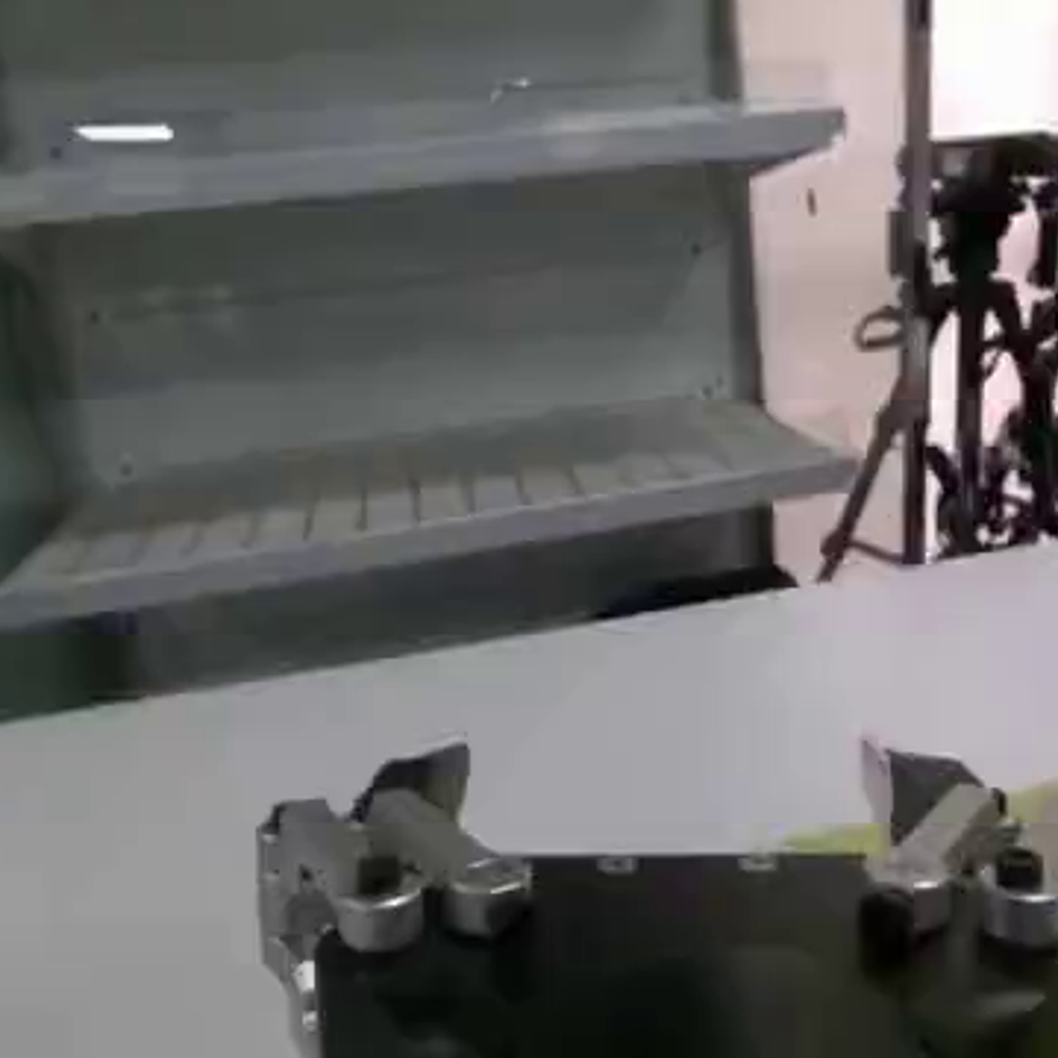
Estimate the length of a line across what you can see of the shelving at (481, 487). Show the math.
True size ≈ 87.2 cm
Opposite edges: (24, 561), (799, 437)
Size in the image = √((799 − 24)² + (561 − 437)²) = 785 px
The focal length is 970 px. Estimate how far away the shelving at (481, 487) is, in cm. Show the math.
Depth = focal length × true size ÷ size in the image = 970 × 87.2 ÷ 785 = 107.8 cm
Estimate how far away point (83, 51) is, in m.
1.140
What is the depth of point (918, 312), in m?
0.952
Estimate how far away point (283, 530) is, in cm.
103.1
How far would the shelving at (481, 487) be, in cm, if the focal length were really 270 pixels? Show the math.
Depth = focal length × true size ÷ size in the image = 270 × 87.2 ÷ 785 = 30.0 cm
